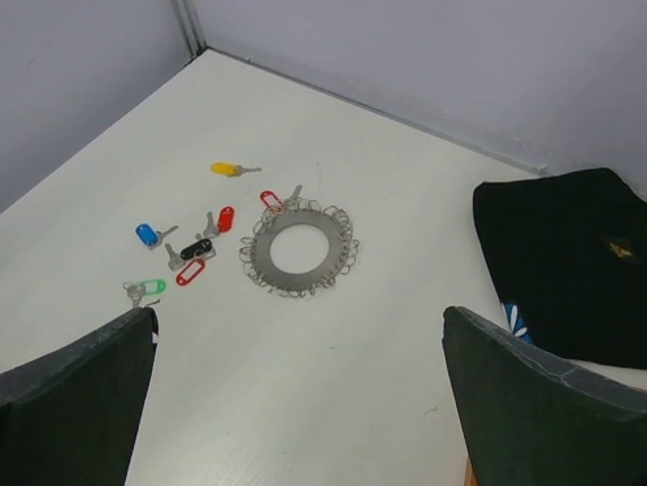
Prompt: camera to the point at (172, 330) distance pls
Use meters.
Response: Around 0.659 meters

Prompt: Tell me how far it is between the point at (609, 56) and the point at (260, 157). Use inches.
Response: Around 19.7 inches

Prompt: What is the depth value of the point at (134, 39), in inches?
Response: Around 37.6 inches

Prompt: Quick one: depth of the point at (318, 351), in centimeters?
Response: Around 62.3 centimeters

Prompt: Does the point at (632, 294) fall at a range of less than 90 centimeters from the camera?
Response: Yes

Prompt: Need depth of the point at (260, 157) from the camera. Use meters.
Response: Around 0.834 meters

